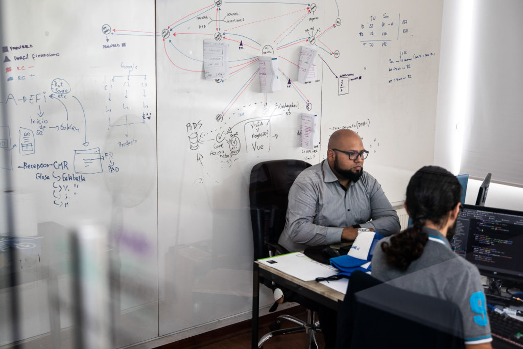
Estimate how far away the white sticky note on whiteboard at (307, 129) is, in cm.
320.5
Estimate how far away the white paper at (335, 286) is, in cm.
182.3
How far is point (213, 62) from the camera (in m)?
2.693
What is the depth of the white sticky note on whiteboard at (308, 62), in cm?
309.8
